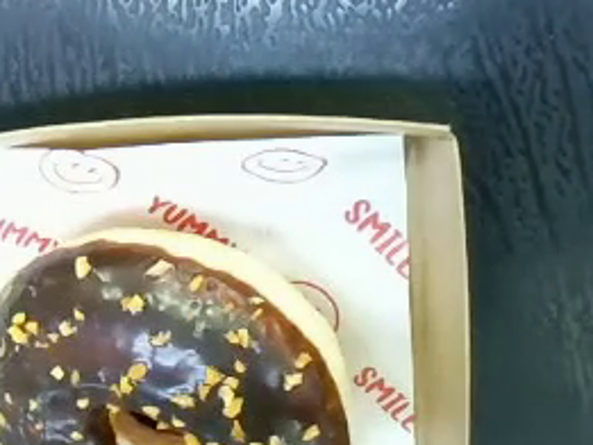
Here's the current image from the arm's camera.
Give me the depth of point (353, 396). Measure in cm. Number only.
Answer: 18.3
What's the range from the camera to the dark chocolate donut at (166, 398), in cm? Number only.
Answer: 16.8
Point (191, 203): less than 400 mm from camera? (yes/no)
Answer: Yes
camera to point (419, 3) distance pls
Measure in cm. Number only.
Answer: 17.0
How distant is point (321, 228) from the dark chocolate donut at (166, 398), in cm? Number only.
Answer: 4.8
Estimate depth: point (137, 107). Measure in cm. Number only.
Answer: 19.0
